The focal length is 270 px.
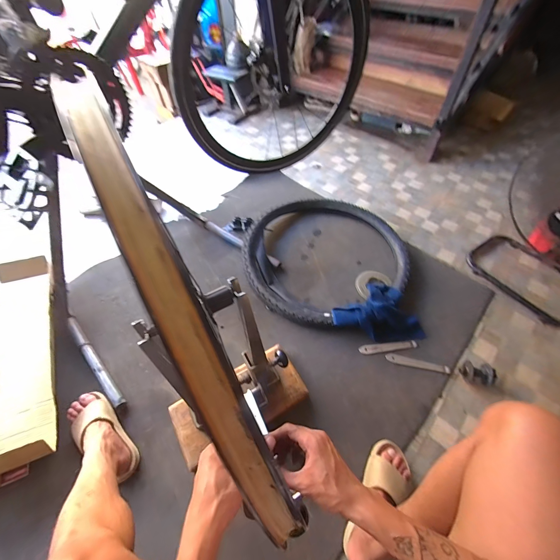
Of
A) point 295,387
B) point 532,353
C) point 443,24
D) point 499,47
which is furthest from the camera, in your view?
point 443,24

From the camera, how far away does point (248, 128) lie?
197.1 cm

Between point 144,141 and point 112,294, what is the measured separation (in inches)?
57.53

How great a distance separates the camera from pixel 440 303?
1.02m

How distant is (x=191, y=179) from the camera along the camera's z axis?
5.298 feet

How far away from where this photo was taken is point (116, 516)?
461 millimetres

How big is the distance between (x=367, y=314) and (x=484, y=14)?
129.9 cm

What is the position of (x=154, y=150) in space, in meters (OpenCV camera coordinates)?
(-0.878, -0.905, 1.921)

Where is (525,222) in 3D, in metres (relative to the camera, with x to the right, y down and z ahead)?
(1.060, -0.250, 1.185)

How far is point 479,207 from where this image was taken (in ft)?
4.59

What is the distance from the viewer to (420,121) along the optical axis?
58.90 inches

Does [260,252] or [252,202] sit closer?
[260,252]

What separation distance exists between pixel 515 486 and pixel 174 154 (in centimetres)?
218.0

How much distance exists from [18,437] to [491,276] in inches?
65.99

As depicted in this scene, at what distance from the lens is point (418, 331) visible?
3.176ft

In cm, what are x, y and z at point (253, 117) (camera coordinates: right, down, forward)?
(-19.2, -118.2, 198.9)

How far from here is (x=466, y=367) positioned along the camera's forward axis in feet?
2.83

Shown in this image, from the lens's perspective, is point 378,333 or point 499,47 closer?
point 378,333

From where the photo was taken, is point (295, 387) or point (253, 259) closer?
point (295, 387)

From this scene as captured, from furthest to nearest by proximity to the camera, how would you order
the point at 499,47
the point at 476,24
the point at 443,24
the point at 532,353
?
the point at 443,24 > the point at 499,47 > the point at 476,24 > the point at 532,353

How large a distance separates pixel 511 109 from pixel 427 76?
0.55m

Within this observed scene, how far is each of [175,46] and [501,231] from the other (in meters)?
1.49

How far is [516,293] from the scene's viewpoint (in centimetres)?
105.7
